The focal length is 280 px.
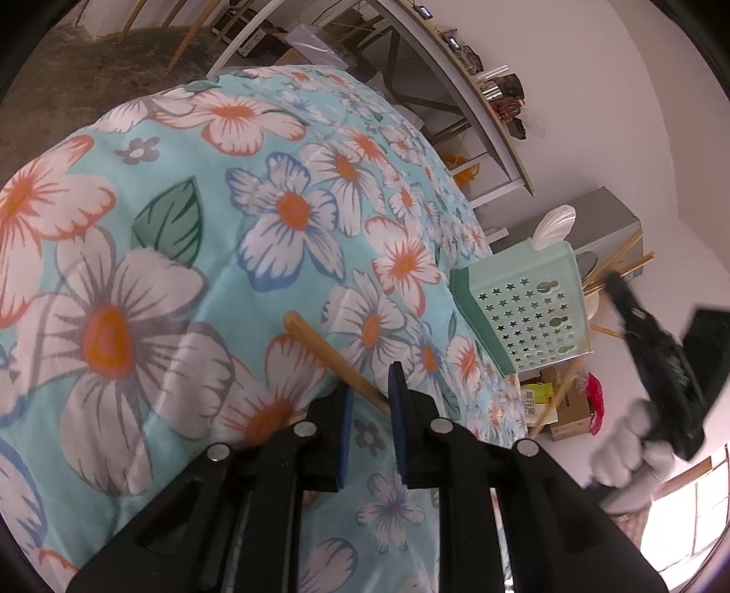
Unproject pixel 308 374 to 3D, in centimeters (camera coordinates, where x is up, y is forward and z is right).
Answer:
(-2.4, 9.6, -2.0)

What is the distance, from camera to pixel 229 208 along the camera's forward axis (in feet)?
0.277

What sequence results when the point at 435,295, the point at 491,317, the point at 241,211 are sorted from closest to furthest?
the point at 241,211
the point at 435,295
the point at 491,317

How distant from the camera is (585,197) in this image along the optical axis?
1670 millimetres

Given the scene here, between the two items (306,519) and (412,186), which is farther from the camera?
(412,186)

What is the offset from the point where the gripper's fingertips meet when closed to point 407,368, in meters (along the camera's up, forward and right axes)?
(0.002, 0.015, 0.023)

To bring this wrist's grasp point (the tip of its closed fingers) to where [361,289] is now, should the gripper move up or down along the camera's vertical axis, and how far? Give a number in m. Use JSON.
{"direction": "up", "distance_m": 0.043}

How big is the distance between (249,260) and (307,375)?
45 mm

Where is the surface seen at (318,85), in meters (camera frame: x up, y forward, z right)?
(0.216, 0.207, -0.045)

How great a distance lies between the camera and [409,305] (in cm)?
17.1

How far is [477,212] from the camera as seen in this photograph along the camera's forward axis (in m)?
2.066

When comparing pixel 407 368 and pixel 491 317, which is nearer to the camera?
pixel 407 368

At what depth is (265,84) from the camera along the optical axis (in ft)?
0.479

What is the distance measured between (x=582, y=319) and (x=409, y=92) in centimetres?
181.9

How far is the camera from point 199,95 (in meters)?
0.092

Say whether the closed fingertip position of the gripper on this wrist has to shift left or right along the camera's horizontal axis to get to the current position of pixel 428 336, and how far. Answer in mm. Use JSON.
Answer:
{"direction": "right", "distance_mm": 42}

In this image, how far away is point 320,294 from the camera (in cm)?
11.0

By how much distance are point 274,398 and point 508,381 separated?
379 mm

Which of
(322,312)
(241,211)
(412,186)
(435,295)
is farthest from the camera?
(412,186)

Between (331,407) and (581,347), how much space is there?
35.0 cm

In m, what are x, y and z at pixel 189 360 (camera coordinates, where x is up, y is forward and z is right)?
(-0.014, 0.063, -0.047)

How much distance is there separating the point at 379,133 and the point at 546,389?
1715 mm

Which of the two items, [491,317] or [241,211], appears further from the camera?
[491,317]

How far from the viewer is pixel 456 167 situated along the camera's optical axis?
1.290 metres

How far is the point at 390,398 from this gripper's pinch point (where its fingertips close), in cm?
3.1

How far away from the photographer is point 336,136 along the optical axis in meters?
0.166

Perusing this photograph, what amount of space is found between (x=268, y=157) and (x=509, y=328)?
29.9cm
